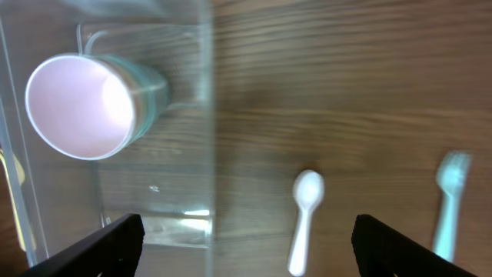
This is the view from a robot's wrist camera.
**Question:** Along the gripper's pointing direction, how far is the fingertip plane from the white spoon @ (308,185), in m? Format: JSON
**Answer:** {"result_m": 0.188}

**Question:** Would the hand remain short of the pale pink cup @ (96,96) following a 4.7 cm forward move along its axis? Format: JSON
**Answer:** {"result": true}

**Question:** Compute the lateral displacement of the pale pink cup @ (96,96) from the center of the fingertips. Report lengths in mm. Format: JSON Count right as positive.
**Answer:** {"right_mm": -109}

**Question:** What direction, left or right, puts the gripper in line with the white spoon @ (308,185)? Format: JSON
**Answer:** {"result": "right"}

